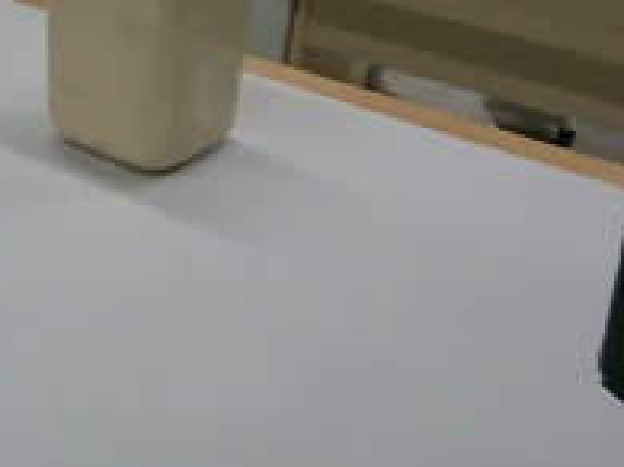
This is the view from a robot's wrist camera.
farther from camera: the surface at column 97, row 238 or the surface at column 264, row 30? -> The surface at column 264, row 30
depth of the surface at column 449, row 55 relative to the surface at column 206, row 382, how much more
(Unit: cm) -> 123.7 cm
Give the depth of the surface at column 228, row 183 relative to the camera. (Unit: cm) -> 34.2 cm
